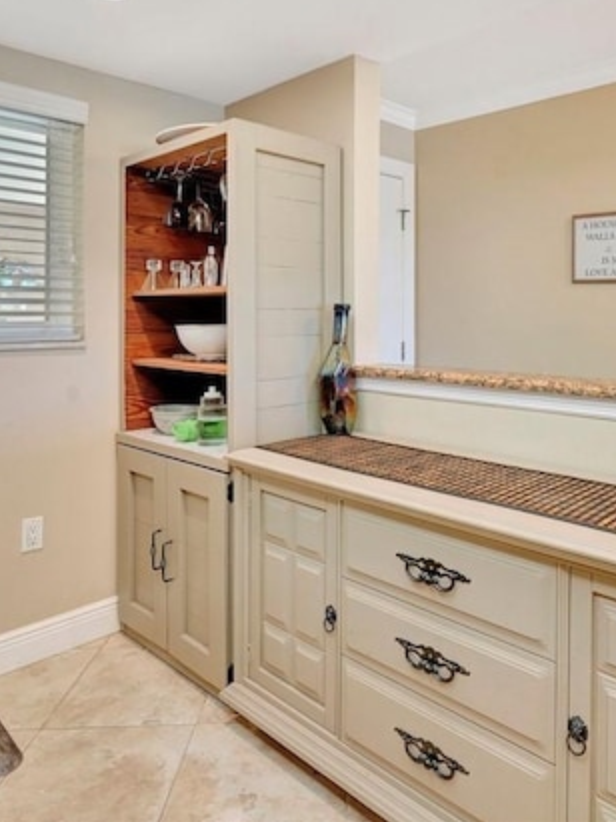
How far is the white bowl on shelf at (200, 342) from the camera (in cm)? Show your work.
Endpoints: (176, 336), (227, 336)
Actual size ~ 18.8 cm
Size in the image = 227 - 176 = 51 px
Focal length ~ 670 px
Depth = focal length * actual size / size in the image = 670 * 18.8 / 51 = 247.0 cm
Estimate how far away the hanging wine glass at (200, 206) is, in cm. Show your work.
Endpoints: (200, 185), (200, 233)
Actual size ~ 18.8 cm
Size in the image = 233 - 185 = 48 px
Depth = focal length * actual size / size in the image = 670 * 18.8 / 48 = 262.4 cm
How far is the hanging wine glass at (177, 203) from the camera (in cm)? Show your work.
Endpoints: (183, 177), (175, 228)
Actual size ~ 21.2 cm
Size in the image = sqrt((183 - 175)**2 + (228 - 177)**2) = 52 px
Depth = focal length * actual size / size in the image = 670 * 21.2 / 52 = 273.2 cm
